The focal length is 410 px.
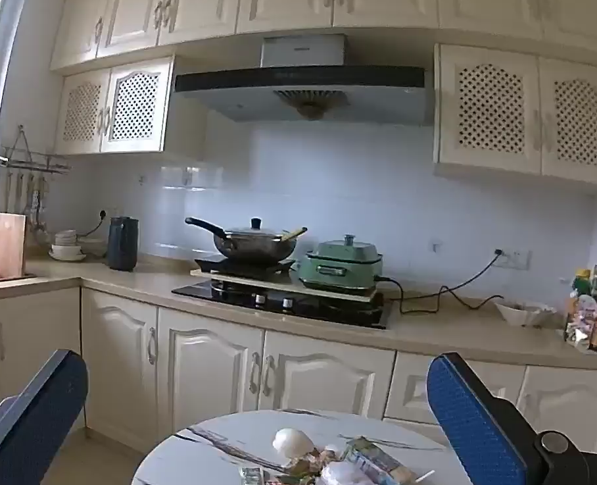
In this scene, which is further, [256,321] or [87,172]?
[87,172]

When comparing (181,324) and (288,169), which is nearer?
(181,324)

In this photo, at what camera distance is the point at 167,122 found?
65.74 inches

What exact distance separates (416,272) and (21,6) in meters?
2.345

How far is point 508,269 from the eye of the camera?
1.534 meters

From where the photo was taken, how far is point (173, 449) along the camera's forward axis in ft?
1.915

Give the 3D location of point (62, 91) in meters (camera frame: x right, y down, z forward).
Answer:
(-1.292, -0.845, 1.872)

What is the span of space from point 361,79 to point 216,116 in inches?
37.14

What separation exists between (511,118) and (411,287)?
2.599ft

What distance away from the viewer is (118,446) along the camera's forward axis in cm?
144.8

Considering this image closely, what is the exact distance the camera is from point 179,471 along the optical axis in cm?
52.7

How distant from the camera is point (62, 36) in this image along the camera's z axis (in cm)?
175.6

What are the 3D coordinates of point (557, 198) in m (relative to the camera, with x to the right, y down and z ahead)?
(1.106, -0.178, 1.470)

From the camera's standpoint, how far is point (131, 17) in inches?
63.14

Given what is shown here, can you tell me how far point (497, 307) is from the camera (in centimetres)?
152.8

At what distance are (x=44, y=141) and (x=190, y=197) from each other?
87.4 centimetres

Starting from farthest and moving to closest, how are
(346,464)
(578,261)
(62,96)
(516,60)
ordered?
(62,96)
(578,261)
(516,60)
(346,464)

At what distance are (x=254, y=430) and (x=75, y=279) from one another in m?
1.095

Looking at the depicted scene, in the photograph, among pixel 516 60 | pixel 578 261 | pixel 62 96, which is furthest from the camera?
pixel 62 96

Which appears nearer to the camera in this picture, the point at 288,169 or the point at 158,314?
the point at 158,314

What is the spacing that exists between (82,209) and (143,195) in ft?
1.311

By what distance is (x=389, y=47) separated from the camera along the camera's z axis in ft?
4.551

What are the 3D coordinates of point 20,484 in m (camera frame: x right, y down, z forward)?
(-0.057, 0.052, 0.060)
